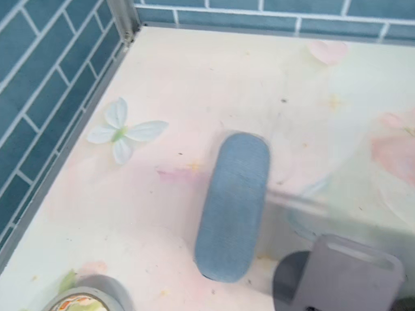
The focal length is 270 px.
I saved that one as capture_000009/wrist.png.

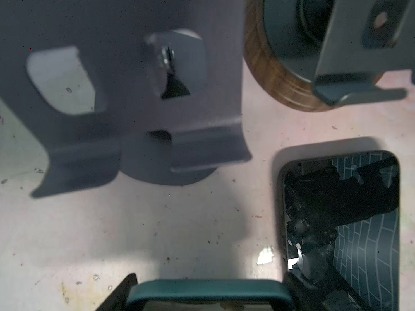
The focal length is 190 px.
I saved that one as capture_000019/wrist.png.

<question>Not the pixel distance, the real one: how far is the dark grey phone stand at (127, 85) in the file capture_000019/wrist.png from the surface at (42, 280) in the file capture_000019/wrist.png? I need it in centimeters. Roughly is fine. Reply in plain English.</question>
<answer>The Euclidean distance from the dark grey phone stand at (127, 85) in the file capture_000019/wrist.png to the surface at (42, 280) in the file capture_000019/wrist.png measures 14 cm.</answer>
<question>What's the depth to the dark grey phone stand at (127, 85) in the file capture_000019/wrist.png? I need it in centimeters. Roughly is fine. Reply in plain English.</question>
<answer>The range from the camera to the dark grey phone stand at (127, 85) in the file capture_000019/wrist.png is 5 cm.</answer>
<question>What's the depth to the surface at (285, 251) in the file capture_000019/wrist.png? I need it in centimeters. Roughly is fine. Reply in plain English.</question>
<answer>Measured from the camera, the surface at (285, 251) in the file capture_000019/wrist.png is 11 cm away.</answer>
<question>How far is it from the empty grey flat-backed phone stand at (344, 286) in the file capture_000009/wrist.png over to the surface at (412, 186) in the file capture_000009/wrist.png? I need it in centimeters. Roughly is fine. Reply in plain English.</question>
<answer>The straight-line distance between the empty grey flat-backed phone stand at (344, 286) in the file capture_000009/wrist.png and the surface at (412, 186) in the file capture_000009/wrist.png is 18 cm.</answer>
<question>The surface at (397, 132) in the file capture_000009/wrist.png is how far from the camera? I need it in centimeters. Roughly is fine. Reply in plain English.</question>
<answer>The photo places the surface at (397, 132) in the file capture_000009/wrist.png at a depth of 35 cm.</answer>
